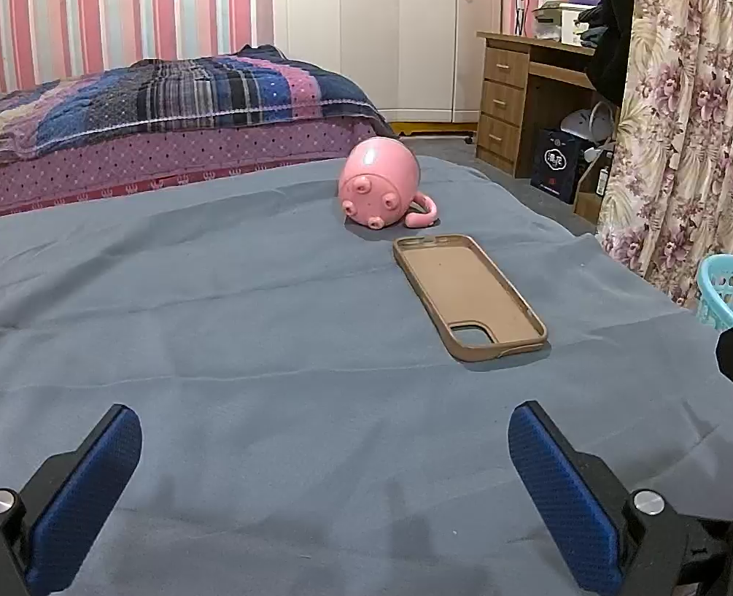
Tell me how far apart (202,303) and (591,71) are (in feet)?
5.75

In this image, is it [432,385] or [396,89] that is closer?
[432,385]

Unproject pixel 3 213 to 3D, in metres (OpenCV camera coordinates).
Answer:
(-1.055, -0.242, 0.986)

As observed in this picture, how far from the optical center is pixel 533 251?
40.3 cm

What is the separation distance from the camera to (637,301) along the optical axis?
34.5cm

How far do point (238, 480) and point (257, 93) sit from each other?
1.20 meters

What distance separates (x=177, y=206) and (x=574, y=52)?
1.89 m

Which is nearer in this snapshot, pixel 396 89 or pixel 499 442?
pixel 499 442

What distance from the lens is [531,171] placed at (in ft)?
7.29

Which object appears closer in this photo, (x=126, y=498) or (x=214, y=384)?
(x=126, y=498)

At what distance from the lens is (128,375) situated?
0.25 m

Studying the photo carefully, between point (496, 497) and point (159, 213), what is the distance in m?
0.37

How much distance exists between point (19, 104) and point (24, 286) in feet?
6.03

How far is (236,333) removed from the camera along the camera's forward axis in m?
0.29

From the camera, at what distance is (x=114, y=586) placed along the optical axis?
140mm

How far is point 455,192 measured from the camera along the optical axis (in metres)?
0.51

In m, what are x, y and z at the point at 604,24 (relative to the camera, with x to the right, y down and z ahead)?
(0.986, -1.068, 1.376)

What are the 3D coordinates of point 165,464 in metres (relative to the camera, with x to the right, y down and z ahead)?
(-0.098, 0.085, 0.199)

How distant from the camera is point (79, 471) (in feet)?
0.23

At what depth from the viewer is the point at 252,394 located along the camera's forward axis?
0.25 m

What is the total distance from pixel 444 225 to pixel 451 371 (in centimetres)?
21.3

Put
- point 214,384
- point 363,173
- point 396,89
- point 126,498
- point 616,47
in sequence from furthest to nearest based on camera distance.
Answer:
point 396,89, point 616,47, point 363,173, point 214,384, point 126,498

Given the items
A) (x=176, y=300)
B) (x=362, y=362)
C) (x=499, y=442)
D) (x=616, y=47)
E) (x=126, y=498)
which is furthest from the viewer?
(x=616, y=47)
